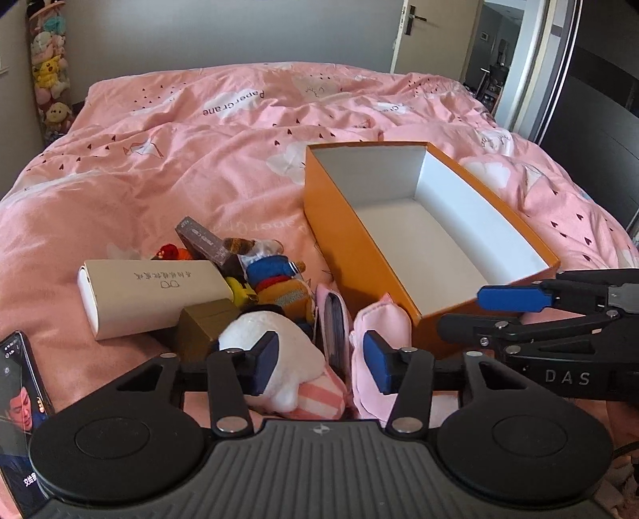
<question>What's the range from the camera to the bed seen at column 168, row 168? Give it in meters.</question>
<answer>0.438 meters or so.</answer>
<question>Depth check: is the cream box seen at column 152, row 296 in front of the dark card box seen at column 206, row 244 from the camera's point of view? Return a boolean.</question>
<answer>True</answer>
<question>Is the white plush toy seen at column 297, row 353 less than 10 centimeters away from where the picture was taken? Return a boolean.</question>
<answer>False</answer>
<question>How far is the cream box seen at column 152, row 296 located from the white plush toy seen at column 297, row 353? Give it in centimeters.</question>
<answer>I'd say 12.4 centimeters.</answer>
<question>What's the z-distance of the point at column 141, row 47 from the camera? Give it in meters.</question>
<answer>1.165 meters.</answer>
